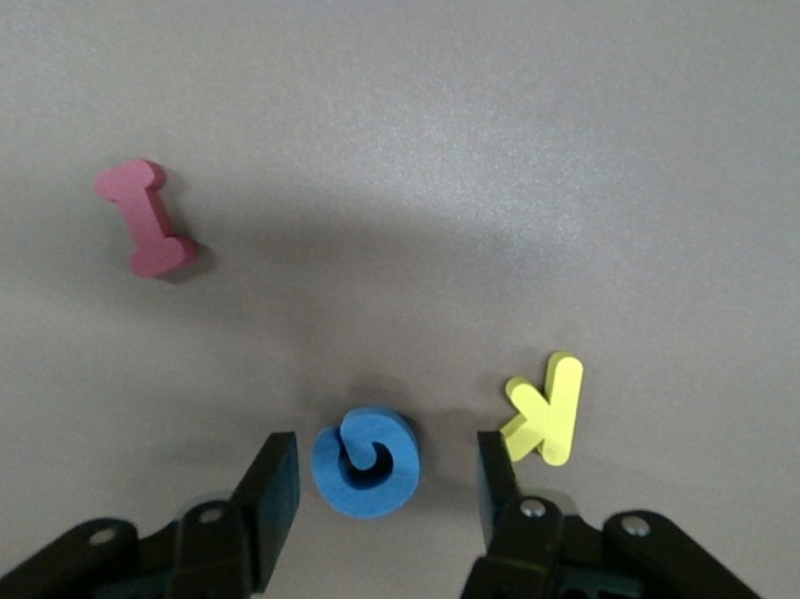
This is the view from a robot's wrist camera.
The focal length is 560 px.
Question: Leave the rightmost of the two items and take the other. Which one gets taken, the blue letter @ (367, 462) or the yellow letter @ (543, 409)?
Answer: The blue letter.

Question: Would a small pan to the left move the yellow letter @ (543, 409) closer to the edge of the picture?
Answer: Yes.

